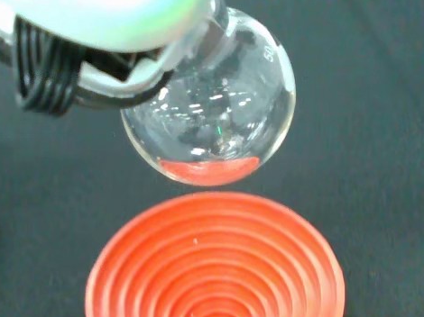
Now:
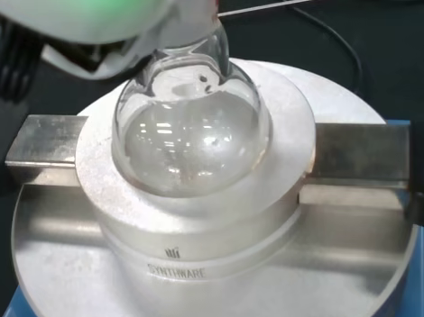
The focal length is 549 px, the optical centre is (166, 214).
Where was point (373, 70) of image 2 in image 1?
out of view
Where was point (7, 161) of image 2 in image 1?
out of view
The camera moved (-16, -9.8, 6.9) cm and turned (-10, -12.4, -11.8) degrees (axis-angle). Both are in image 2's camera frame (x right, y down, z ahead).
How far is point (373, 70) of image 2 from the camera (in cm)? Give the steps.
Match in image 1: out of view, so can't triangulate
Depth ≈ 34.9 cm
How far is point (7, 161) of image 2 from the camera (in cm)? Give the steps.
Match in image 1: out of view, so can't triangulate
Depth ≈ 19.9 cm
